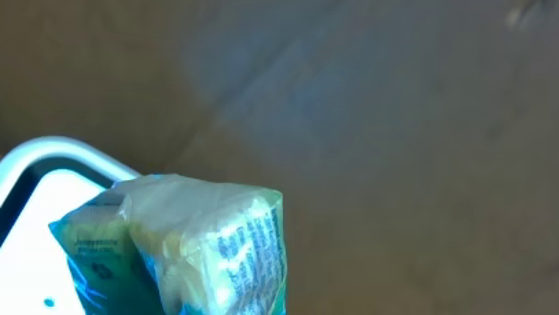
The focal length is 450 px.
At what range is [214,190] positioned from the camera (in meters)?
0.097

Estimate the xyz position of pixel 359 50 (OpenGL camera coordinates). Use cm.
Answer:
(2.9, 4.0, -17.5)

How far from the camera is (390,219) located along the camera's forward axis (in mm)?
204

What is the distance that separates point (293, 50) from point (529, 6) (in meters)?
0.080

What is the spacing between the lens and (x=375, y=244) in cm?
21.2

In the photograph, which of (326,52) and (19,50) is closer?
(326,52)

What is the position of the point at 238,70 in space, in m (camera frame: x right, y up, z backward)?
(-0.018, 0.036, -0.191)

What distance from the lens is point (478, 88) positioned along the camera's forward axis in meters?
0.170

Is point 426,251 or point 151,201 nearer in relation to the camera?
point 151,201

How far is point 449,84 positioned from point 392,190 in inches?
1.97

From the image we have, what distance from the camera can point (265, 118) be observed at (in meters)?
0.198

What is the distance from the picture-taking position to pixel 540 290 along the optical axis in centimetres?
20.1

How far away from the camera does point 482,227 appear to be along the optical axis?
19.4cm

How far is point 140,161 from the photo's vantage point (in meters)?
0.227

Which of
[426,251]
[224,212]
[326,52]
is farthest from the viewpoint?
[426,251]

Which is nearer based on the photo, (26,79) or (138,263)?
(138,263)

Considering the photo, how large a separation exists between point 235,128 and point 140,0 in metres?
0.068

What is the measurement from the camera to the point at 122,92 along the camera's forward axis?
0.211 metres

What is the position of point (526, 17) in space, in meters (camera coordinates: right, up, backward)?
(0.080, 0.045, -0.157)

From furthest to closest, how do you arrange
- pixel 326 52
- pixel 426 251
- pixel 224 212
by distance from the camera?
pixel 426 251 > pixel 326 52 > pixel 224 212

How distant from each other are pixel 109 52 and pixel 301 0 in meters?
0.093

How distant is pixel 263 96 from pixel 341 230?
0.241ft

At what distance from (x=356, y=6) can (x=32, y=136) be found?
7.32 inches
